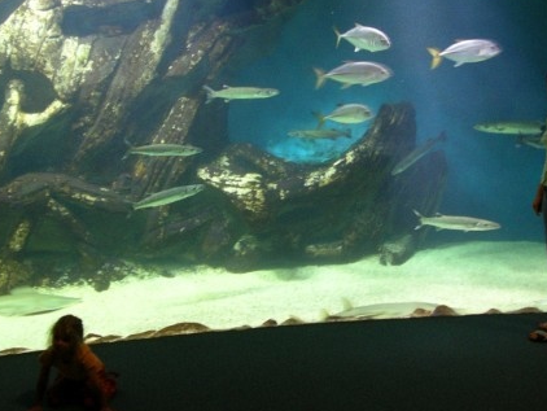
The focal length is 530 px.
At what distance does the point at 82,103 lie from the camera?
8.87 metres

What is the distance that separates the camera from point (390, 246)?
9345 millimetres

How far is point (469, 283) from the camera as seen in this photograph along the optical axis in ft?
25.5

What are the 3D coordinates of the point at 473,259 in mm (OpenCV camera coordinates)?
(3575, 965, 9402)

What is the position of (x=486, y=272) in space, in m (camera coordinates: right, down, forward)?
(3.38, 1.06, 8.37)

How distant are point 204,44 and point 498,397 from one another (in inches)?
302

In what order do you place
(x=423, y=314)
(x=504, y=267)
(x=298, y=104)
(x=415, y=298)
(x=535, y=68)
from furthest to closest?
(x=298, y=104)
(x=535, y=68)
(x=504, y=267)
(x=415, y=298)
(x=423, y=314)

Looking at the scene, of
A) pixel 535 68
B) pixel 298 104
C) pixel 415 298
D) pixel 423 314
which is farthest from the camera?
pixel 298 104

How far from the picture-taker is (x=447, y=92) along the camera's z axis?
1784 cm

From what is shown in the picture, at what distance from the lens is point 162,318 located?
6.47m

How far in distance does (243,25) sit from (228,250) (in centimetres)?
394

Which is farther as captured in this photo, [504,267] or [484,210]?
[484,210]

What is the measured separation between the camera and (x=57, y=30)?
29.4 ft

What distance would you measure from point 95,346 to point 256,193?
477 cm

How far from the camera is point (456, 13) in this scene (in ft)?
54.5

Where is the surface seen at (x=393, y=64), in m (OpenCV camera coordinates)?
(4.49, -5.29, 19.36)

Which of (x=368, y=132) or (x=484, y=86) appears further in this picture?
(x=484, y=86)

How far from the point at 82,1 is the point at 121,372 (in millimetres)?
7825

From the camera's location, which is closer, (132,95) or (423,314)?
(423,314)

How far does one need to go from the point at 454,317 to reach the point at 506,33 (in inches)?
500

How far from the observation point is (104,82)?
8.89 meters

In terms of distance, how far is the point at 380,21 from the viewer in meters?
18.8

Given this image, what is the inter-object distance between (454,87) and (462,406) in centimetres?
1654
